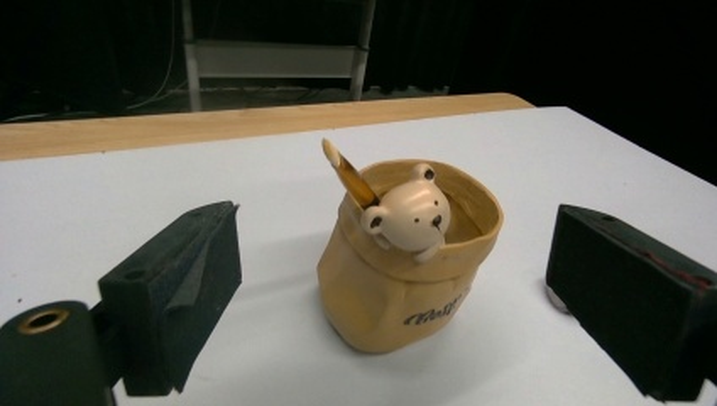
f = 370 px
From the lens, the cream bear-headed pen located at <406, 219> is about 5.1 in away.
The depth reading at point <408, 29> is 78.3 in.
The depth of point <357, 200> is 5.4 in.
